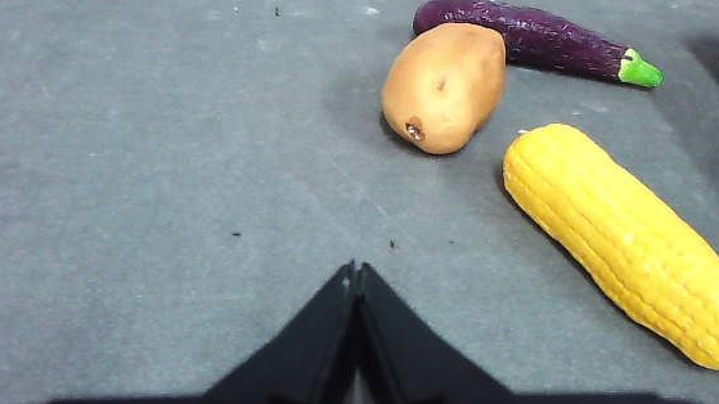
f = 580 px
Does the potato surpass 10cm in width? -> no
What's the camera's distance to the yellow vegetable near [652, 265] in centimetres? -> About 23.0cm.
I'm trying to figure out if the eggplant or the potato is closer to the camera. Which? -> It looks like the potato is nearer.
